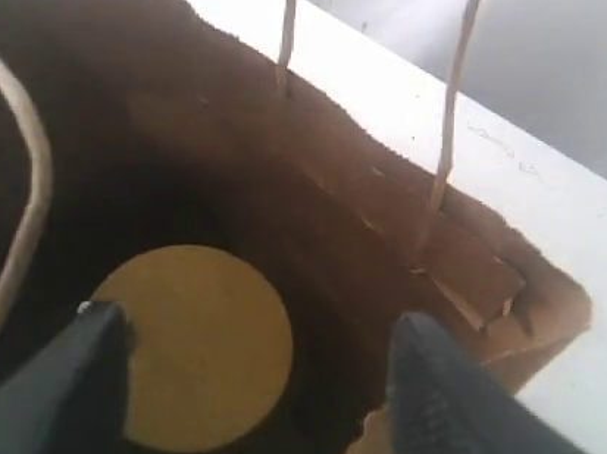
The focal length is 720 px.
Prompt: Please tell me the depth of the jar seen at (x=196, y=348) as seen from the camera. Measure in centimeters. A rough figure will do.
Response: 31 cm

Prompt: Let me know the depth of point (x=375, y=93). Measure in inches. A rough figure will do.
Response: 24 in

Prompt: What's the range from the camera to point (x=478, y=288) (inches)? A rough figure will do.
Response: 10 in

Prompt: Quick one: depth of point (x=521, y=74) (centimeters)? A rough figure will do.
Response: 68 cm

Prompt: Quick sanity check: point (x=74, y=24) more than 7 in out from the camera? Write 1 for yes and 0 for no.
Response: 1

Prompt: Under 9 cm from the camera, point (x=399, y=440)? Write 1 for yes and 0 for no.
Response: 0

